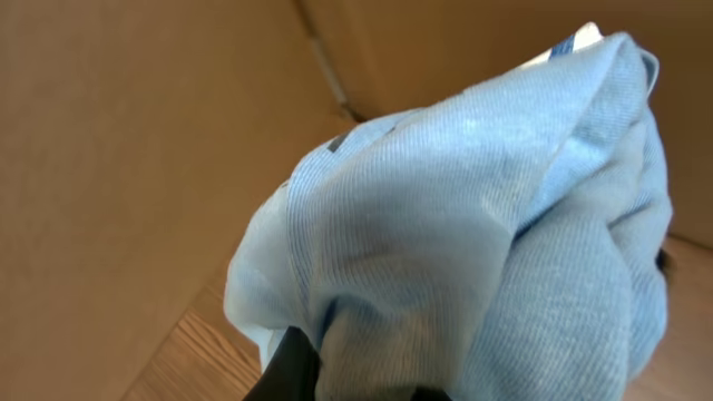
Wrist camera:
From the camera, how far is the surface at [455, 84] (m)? 0.389 m
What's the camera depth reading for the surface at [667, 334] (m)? 0.374 m
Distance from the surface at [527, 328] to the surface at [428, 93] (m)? 0.389 m
